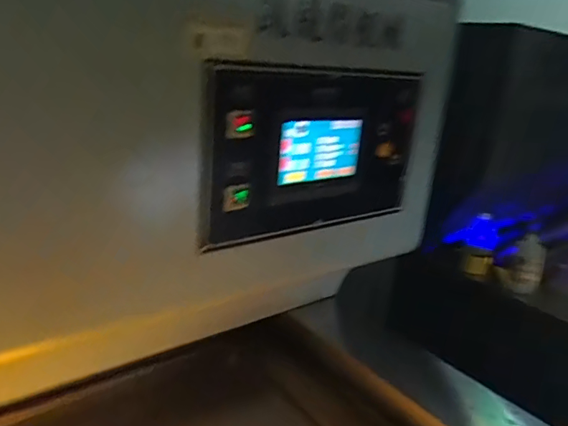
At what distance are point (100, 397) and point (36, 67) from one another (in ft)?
2.24

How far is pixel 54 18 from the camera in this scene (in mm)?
569

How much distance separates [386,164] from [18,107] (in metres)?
0.58

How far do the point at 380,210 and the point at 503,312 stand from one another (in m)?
0.69

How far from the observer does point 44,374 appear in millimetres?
834

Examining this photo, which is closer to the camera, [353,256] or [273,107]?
[273,107]

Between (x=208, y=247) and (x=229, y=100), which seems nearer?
(x=229, y=100)

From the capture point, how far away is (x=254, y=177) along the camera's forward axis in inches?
26.28

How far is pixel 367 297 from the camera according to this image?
4.676ft

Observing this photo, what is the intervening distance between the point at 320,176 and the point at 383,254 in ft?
0.97

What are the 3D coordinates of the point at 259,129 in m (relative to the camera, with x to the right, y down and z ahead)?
(-0.034, -0.114, 0.654)

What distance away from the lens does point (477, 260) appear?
1432 millimetres

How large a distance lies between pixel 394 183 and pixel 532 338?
2.615 feet

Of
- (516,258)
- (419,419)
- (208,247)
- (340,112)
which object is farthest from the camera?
(516,258)

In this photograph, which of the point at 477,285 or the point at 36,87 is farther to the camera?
the point at 477,285

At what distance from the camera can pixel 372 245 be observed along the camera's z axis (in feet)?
3.02

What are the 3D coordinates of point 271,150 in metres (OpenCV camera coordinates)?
(-0.018, -0.089, 0.679)

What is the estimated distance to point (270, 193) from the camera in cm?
70.0

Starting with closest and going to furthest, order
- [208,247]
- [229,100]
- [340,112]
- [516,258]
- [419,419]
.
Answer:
[229,100] → [208,247] → [340,112] → [419,419] → [516,258]

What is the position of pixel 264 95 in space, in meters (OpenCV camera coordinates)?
(-0.025, -0.158, 0.642)

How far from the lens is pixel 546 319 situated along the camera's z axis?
1307 millimetres

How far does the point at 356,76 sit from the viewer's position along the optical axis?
28.48 inches

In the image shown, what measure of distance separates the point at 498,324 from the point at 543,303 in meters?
0.13
